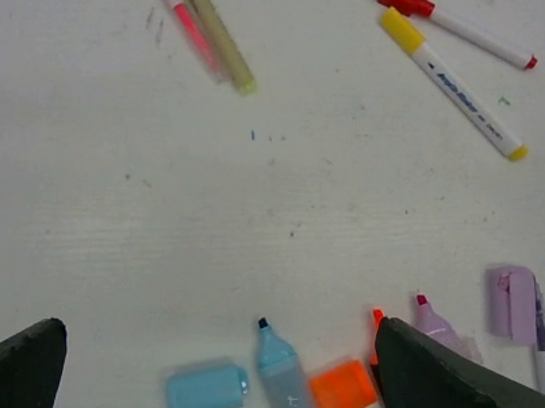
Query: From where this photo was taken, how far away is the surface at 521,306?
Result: 296 millimeters
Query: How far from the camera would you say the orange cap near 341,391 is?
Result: 283 millimeters
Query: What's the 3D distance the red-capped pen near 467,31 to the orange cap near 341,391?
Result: 231 millimeters
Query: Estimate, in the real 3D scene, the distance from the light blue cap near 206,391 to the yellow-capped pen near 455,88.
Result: 230 millimeters
